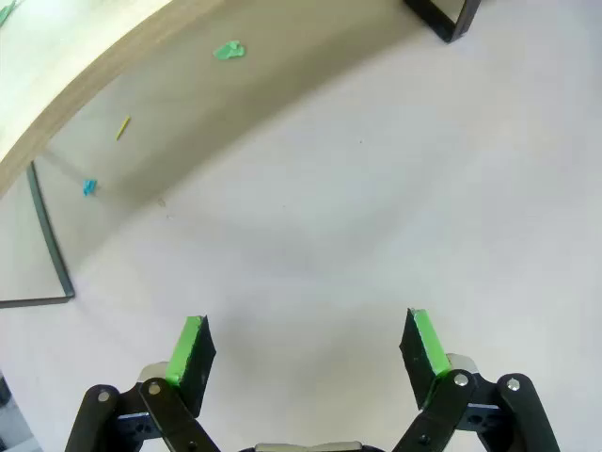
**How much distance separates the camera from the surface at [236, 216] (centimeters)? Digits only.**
24.5

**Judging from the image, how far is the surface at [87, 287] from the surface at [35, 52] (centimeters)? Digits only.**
21.7

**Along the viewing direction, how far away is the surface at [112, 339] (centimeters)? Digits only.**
25.1

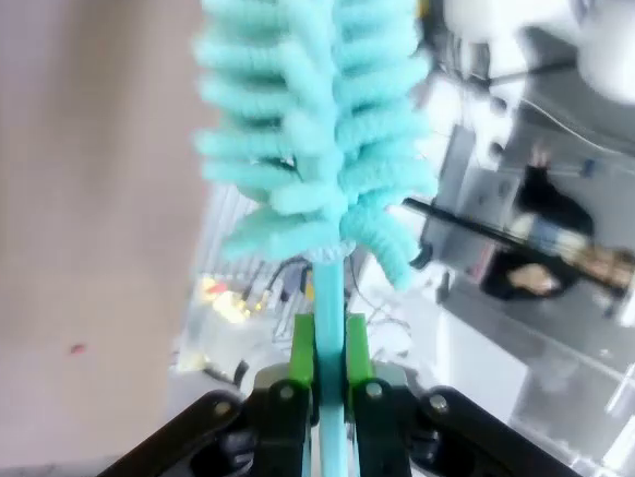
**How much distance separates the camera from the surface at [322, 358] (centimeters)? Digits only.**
12.6

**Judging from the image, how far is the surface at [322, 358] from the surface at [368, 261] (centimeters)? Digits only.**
89.3

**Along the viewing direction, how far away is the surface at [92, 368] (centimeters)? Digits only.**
53.8

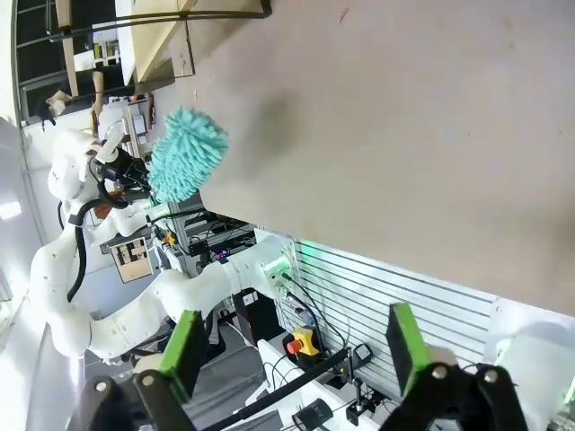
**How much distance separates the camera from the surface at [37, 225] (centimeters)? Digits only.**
476.5

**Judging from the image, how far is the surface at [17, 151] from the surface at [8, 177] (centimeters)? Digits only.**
105.5

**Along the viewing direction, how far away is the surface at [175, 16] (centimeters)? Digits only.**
40.0

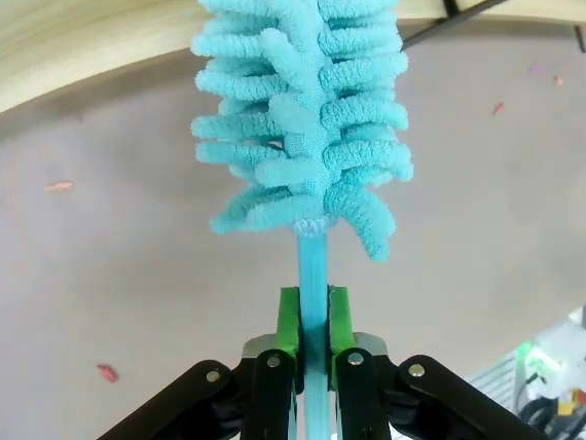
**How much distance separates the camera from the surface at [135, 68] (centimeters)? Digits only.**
16.9

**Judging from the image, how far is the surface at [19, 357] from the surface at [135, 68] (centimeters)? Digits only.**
35.9

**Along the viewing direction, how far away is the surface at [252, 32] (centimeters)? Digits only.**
10.0

